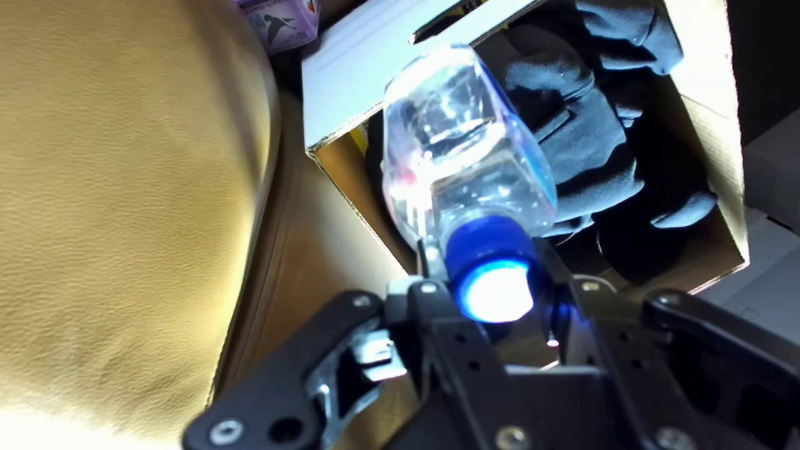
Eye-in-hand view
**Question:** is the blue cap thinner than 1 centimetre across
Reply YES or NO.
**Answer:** NO

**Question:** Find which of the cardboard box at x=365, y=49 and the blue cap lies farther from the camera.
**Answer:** cardboard box

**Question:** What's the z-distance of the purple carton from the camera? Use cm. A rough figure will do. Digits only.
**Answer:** 45

